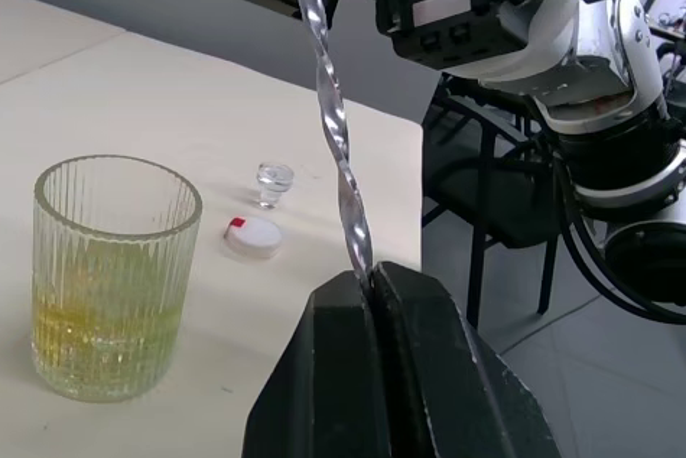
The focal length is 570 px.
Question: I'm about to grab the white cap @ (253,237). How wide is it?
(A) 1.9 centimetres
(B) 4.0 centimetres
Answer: B

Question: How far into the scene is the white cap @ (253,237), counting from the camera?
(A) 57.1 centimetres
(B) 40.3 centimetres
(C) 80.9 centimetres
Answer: B

